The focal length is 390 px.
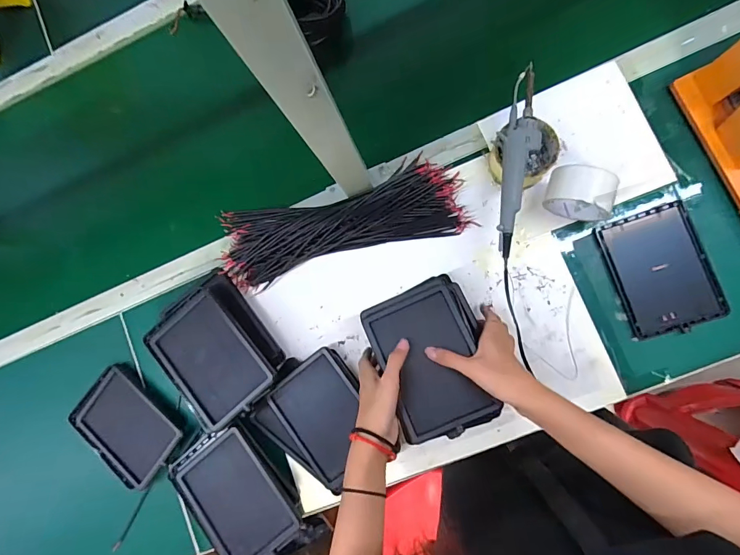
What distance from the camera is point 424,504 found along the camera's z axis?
2.585 feet

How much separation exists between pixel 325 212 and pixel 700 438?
1.026 metres

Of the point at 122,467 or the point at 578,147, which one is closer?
the point at 578,147

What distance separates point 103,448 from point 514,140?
77.0 cm

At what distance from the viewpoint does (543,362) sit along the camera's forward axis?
54.1 centimetres

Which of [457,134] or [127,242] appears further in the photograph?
[127,242]

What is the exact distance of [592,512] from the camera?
36.9 centimetres

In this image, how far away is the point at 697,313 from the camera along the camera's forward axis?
518mm

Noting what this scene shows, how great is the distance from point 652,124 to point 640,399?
0.905m

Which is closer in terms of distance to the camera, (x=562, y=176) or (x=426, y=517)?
(x=562, y=176)

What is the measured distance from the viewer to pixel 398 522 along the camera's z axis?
0.775m

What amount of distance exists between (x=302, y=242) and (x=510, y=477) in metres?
0.412

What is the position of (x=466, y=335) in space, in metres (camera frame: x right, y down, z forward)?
(0.118, 0.070, 0.475)

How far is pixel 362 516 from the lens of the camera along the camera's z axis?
1.249 ft

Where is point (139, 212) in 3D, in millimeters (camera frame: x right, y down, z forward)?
(-703, -199, 1189)

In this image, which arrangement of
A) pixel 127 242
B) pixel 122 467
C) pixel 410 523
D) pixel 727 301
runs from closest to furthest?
pixel 727 301 → pixel 122 467 → pixel 410 523 → pixel 127 242

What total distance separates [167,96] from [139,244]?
17.74 inches

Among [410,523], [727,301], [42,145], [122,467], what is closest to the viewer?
[727,301]

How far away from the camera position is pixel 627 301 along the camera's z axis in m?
0.532

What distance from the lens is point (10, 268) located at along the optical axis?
0.966m

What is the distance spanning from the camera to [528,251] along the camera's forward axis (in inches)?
21.97

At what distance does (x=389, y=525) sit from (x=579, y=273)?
601mm

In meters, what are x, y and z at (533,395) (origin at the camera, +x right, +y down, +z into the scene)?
(0.171, 0.123, 0.407)
